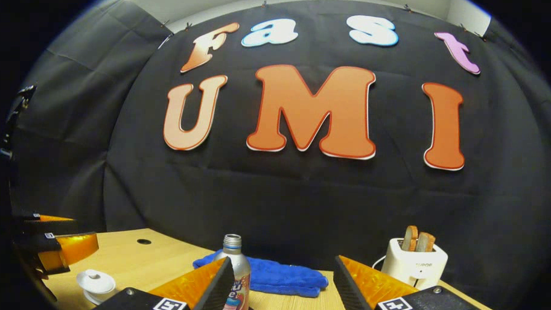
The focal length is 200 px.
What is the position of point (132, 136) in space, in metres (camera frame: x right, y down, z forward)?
(-0.650, -0.121, 0.706)

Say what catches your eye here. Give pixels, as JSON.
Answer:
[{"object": "lidded teacup", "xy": [96, 285]}]

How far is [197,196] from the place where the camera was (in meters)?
0.559

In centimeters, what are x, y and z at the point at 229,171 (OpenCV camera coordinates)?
(-13.2, 5.2, 53.7)

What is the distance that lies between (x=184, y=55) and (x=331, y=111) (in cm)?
76.2

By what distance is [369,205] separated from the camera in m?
0.419

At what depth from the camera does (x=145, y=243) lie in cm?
46.6

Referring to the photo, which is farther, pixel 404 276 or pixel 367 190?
pixel 367 190

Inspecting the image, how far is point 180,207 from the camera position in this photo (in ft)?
1.891

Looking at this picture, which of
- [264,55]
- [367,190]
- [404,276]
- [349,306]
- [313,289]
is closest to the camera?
[349,306]

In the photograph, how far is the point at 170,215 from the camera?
58.6 centimetres

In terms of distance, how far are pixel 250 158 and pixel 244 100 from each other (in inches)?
8.04

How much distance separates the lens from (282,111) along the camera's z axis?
51.9 cm

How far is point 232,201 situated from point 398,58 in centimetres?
71.8

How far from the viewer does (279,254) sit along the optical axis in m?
0.473

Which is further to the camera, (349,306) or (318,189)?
(318,189)

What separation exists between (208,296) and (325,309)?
1.125ft

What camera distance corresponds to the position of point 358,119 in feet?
1.488
